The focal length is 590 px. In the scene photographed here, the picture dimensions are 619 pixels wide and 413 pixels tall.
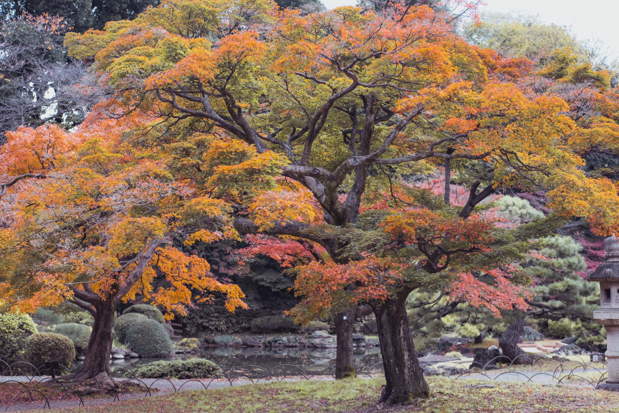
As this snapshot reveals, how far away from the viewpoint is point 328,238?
8841 millimetres

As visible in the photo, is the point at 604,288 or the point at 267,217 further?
the point at 604,288

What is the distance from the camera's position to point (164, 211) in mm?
7894

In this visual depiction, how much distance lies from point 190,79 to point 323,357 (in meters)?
14.5

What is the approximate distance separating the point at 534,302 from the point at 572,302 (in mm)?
864

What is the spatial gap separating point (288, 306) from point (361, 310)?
1757 centimetres

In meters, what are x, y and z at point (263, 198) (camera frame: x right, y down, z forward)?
(-0.58, -0.10, 7.38)

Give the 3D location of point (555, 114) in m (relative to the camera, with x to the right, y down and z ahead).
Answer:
(3.02, -1.13, 7.22)

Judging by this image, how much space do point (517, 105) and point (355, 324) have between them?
19674mm

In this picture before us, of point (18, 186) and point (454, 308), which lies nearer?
point (18, 186)

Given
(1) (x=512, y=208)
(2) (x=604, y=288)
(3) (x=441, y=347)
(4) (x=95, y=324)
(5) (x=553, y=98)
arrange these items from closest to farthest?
(5) (x=553, y=98) → (2) (x=604, y=288) → (4) (x=95, y=324) → (1) (x=512, y=208) → (3) (x=441, y=347)

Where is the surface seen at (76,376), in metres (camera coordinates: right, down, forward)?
(-4.39, 3.21, 11.22)

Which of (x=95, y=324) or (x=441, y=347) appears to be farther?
(x=441, y=347)

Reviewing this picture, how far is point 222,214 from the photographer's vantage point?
25.2 feet

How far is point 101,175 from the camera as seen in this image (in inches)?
342

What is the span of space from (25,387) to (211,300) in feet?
16.7

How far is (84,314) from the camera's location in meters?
20.7

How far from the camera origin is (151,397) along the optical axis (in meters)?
10.4

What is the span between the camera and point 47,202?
857 centimetres

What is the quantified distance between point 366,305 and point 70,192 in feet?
16.3

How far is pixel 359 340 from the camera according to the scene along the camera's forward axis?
24.2 m

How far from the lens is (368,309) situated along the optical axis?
9819 millimetres

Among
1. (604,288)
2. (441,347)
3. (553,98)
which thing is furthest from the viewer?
(441,347)
